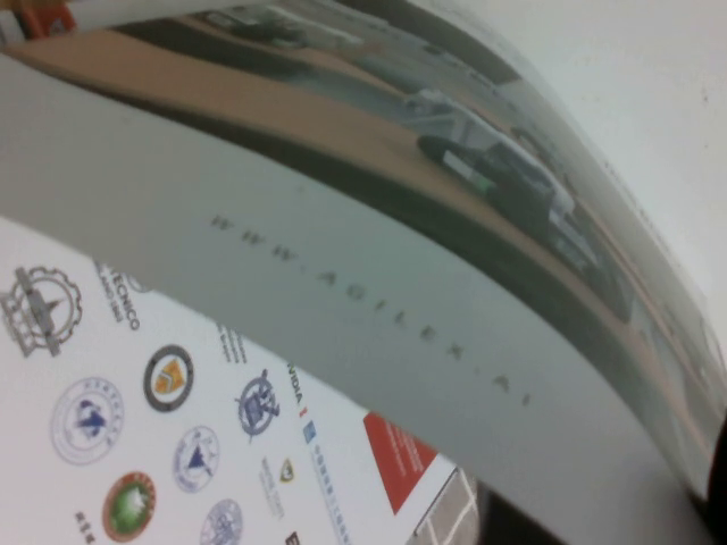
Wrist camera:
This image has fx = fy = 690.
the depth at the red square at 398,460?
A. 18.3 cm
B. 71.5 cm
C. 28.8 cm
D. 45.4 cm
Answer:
C.
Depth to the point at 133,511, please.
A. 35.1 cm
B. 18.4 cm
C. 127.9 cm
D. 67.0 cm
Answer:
B.
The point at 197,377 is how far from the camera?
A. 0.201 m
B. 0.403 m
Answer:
A.
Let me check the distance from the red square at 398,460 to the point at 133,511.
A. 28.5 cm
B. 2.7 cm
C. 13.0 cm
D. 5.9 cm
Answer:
C.
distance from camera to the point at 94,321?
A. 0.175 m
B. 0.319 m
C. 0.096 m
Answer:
A.
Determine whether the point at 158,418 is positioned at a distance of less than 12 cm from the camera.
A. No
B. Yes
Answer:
A.
